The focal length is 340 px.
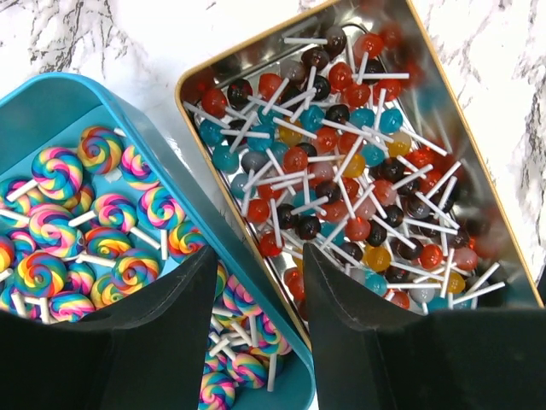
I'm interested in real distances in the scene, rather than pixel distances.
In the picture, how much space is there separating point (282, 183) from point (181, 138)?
65 millimetres

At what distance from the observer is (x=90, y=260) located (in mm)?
179

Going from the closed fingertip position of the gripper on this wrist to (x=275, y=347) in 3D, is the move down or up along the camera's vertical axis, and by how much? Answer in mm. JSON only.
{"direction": "down", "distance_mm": 58}

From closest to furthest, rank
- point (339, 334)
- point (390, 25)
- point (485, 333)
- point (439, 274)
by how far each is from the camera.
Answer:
point (485, 333), point (339, 334), point (390, 25), point (439, 274)

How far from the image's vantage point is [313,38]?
180 millimetres

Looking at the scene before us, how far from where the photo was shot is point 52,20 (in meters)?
0.181

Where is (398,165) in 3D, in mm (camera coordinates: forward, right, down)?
(191, 71, -25)

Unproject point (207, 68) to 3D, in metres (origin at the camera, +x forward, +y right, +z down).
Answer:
(0.150, -0.030, -0.063)

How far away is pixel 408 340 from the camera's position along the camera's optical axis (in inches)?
1.50

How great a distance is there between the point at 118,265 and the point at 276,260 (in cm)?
8.7

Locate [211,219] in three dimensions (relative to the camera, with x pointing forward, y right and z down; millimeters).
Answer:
(162, -31, 5)

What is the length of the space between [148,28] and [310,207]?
0.443 ft

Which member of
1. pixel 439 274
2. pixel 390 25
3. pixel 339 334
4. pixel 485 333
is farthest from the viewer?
pixel 439 274

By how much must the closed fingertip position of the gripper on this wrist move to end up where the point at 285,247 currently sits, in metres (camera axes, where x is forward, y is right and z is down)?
(0.040, 0.012, 0.003)

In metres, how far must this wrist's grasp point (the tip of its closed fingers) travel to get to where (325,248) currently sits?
0.053

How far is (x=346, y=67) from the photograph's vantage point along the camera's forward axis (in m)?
0.185

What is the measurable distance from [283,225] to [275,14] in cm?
12.2

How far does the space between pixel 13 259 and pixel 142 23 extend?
0.483 ft

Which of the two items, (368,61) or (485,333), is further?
(368,61)

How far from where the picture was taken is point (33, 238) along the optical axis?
17.8 centimetres

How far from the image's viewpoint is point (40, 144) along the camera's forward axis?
0.581 ft

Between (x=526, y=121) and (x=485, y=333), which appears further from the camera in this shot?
(x=526, y=121)

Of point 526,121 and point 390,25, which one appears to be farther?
point 526,121

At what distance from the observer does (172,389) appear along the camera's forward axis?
0.076 m

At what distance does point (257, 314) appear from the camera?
0.188 m

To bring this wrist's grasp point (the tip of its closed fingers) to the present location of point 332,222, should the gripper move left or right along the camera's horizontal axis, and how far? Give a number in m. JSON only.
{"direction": "right", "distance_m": 0.039}

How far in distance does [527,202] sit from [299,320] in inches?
6.86
